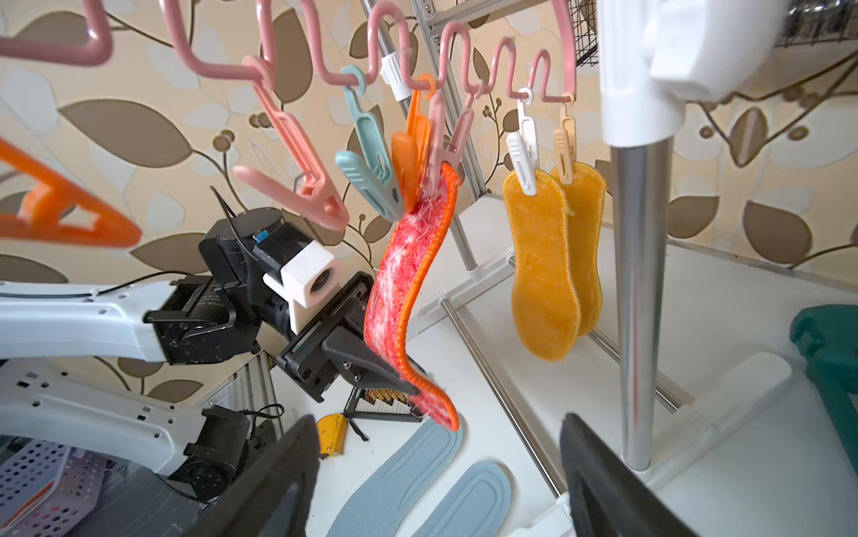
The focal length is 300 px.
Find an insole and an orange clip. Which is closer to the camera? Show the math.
Insole: at (371, 515), depth ≈ 40.2 cm
Orange clip: at (412, 159), depth ≈ 18.1 cm
Compare the depths: 18.1 < 40.2
Closer: orange clip
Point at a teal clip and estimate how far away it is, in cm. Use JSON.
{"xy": [391, 206], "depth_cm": 18.1}
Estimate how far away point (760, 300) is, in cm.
40.8
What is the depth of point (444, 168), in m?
0.187
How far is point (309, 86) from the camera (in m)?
0.631
